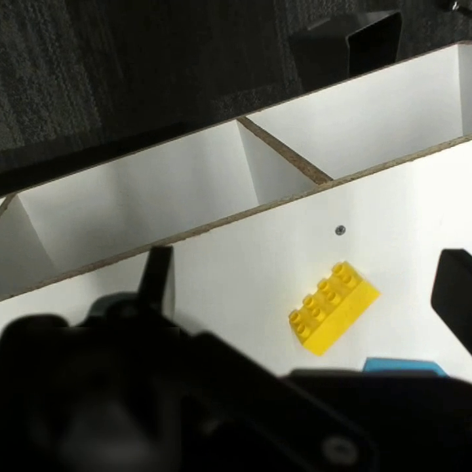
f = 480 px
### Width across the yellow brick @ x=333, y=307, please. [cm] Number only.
3.9

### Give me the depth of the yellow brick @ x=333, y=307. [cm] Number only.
39.2

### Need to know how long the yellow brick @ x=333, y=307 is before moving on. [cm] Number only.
7.3

